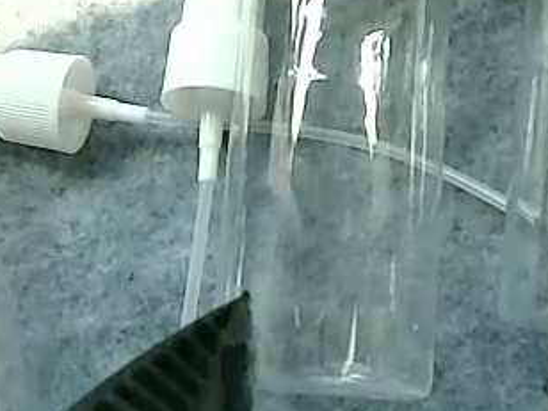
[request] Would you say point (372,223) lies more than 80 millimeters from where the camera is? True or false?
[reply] true
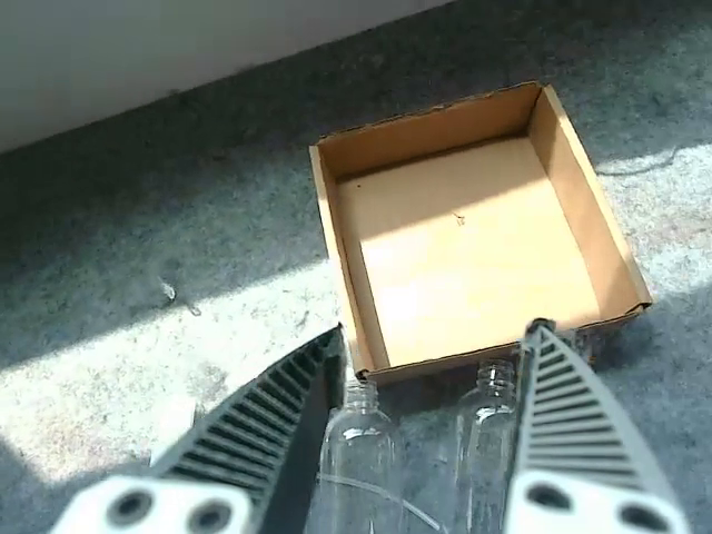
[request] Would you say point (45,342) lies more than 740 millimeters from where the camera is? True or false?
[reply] false
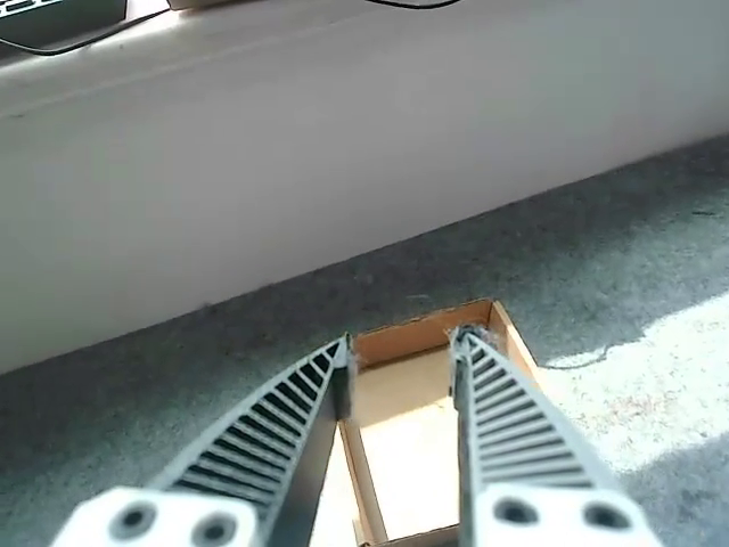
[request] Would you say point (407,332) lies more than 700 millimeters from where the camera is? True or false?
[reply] false
